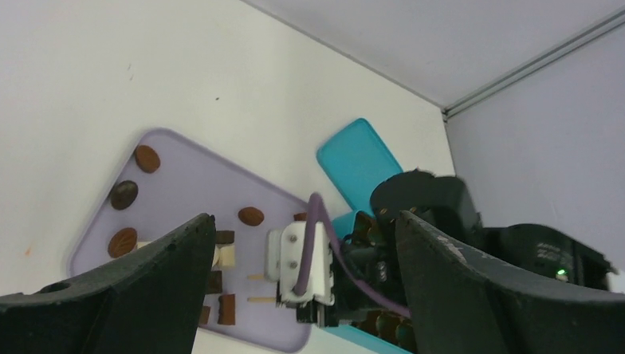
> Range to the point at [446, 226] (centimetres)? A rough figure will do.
roughly 25 centimetres
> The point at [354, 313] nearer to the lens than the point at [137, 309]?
no
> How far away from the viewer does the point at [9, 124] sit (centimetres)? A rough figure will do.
roughly 36 centimetres
